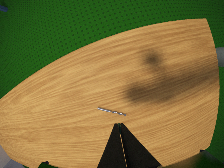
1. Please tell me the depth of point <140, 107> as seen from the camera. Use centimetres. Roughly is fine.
26
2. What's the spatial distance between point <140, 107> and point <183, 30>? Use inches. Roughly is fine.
10
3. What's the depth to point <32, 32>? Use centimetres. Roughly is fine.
95
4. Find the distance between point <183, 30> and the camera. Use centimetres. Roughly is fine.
20
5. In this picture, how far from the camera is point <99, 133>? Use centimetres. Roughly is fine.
28
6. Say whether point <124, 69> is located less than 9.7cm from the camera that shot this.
nope
